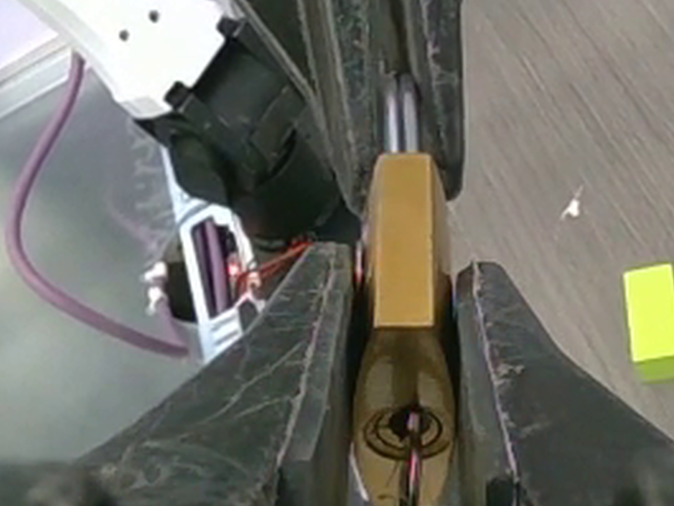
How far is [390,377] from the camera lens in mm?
123

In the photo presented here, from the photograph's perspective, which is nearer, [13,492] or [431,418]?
[13,492]

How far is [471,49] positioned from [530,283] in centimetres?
19.0

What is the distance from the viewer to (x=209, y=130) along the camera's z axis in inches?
22.48

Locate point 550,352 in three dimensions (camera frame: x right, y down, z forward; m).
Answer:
(0.020, 0.009, 0.101)

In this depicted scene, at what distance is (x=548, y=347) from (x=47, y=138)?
30.50 inches

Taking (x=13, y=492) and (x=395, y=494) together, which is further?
(x=395, y=494)

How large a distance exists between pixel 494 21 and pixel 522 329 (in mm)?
635

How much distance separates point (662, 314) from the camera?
524 mm

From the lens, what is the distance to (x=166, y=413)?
0.299ft

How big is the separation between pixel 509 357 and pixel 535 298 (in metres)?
0.498

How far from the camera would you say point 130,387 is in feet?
2.239

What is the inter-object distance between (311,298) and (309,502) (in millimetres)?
42

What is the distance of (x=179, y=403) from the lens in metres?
0.093

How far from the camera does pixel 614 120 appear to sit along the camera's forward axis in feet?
2.058

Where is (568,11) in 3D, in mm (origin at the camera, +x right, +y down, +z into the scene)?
(150, -156, 689)

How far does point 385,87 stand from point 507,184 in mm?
479

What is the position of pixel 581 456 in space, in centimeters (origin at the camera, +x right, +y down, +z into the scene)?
(1.8, 1.4, 7.9)

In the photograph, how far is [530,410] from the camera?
0.088m

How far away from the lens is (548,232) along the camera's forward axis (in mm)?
609
